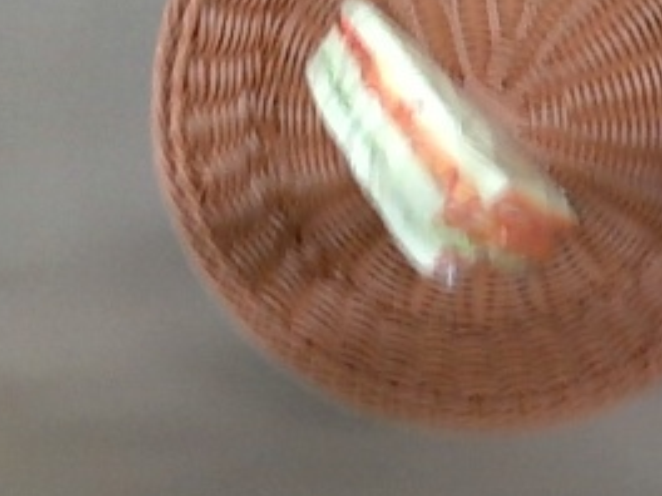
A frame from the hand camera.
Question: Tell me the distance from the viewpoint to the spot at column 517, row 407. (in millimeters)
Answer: 462

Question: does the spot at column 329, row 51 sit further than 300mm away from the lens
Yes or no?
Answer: yes

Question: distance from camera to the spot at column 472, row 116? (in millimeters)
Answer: 400

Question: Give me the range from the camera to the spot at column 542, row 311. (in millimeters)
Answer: 486

